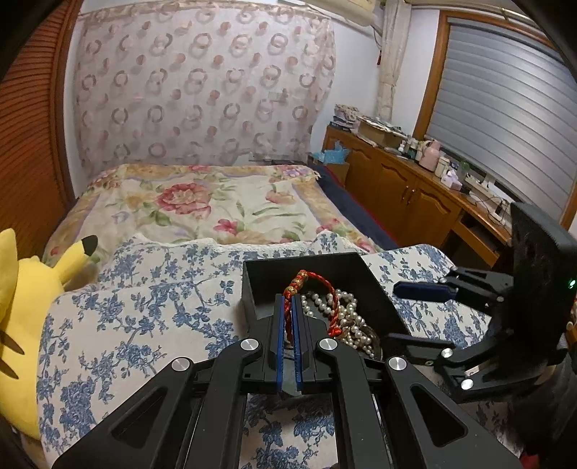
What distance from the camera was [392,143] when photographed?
4.915 ft

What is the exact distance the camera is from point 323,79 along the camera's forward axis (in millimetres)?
1614

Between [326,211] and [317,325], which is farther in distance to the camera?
[326,211]

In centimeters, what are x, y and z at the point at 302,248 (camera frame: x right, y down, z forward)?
(4.4, 0.9, 71.1)

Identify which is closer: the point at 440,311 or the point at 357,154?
the point at 440,311

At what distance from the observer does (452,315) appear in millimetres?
263

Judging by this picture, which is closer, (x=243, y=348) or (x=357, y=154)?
(x=243, y=348)

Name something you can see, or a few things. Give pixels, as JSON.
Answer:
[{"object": "red cord bracelet", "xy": [326, 301]}]

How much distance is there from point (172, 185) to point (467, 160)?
201.6cm

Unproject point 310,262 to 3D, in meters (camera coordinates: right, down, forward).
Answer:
(0.023, 0.017, 0.225)

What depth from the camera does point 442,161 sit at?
124.1 cm

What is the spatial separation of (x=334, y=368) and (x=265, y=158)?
2.128 meters

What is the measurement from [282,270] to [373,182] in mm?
1621

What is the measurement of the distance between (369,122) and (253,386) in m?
1.873

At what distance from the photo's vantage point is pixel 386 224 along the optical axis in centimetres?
154.6

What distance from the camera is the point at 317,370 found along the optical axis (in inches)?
2.71

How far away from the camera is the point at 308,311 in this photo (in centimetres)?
23.1

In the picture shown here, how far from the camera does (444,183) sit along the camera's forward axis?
3.771ft
